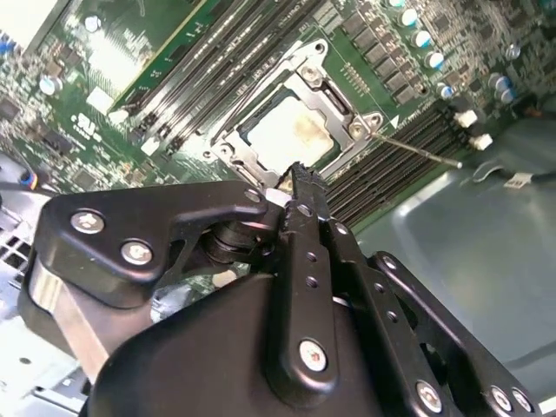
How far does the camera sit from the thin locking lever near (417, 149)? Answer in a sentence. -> The picture puts the thin locking lever near (417, 149) at a depth of 224 millimeters.
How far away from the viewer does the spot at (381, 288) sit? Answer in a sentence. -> The spot at (381, 288) has a depth from the camera of 93 millimeters.
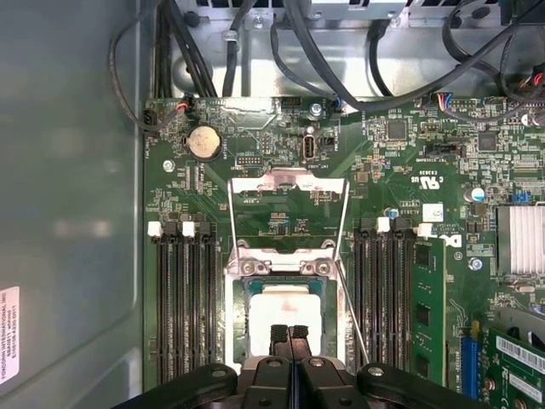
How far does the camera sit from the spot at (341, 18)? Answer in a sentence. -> The picture puts the spot at (341, 18) at a depth of 146 millimeters.
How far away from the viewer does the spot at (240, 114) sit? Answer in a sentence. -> The spot at (240, 114) has a depth from the camera of 217 millimeters.
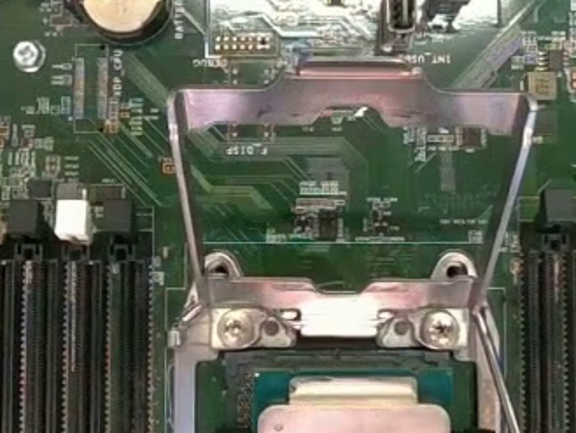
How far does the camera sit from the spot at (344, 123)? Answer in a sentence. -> The picture puts the spot at (344, 123) at a depth of 165 millimeters.
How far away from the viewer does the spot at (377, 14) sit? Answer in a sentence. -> The spot at (377, 14) has a depth from the camera of 166 millimeters.
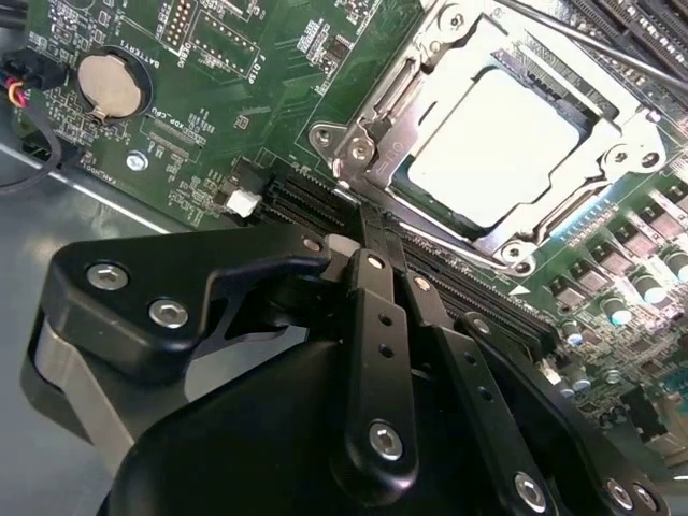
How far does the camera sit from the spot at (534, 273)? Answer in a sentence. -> The picture puts the spot at (534, 273) at a depth of 171 millimeters.
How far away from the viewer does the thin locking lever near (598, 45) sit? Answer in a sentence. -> The thin locking lever near (598, 45) has a depth from the camera of 121 millimeters.
